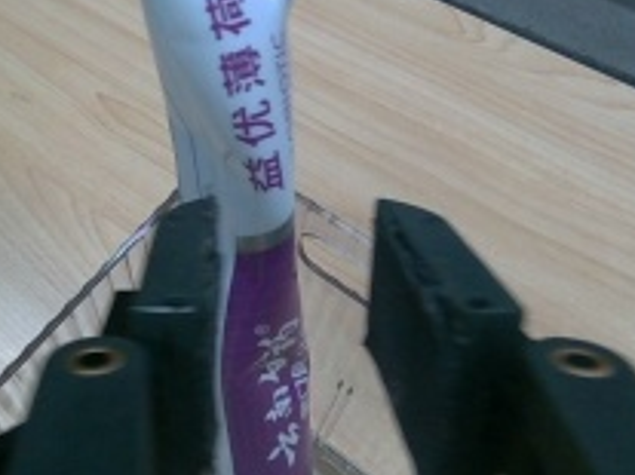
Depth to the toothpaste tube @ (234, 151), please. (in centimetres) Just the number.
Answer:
11.3
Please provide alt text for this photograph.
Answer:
A white and purple tube bearing Chinese characters is positioned between two dark gripper jaws above a light wooden surface.
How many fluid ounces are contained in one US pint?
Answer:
One US pint contains 16 US fluid ounces.
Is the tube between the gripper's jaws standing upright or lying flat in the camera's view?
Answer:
The tube appears upright in the camera's view.
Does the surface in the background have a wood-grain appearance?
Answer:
Yes, the background surface has a light wood-grain appearance.
